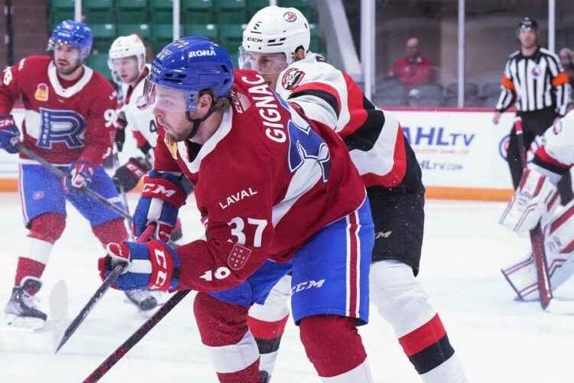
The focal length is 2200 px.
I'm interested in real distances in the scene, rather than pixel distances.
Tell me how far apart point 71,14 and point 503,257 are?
27.4ft

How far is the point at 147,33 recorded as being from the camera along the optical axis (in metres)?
18.4

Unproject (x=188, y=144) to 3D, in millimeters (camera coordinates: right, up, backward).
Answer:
(-183, 88, -4113)

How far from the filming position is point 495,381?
6.12 meters

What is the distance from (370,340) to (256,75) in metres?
2.84

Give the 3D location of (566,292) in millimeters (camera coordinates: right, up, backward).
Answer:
(1121, -405, -8828)

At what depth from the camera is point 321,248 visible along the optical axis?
436cm

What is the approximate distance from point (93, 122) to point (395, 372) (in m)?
2.13

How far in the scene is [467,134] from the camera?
14421mm

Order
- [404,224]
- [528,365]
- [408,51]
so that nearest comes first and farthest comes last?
[404,224], [528,365], [408,51]

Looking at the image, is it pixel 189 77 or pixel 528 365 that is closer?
pixel 189 77

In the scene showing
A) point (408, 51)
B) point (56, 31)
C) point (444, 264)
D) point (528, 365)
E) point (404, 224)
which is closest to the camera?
point (404, 224)

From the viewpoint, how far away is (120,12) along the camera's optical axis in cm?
1873

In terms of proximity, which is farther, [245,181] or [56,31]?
[56,31]

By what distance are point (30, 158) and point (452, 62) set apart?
1071cm

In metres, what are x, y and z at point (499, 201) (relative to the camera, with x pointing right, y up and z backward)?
(1.39, -0.07, -14.35)

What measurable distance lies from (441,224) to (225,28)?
6.45 metres

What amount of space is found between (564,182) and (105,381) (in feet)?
24.2

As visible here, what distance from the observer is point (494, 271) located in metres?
9.77

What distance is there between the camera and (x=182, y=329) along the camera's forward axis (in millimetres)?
7395

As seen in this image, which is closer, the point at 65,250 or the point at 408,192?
the point at 408,192

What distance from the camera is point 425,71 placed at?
17.1 metres

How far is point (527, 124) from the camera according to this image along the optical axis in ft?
43.8
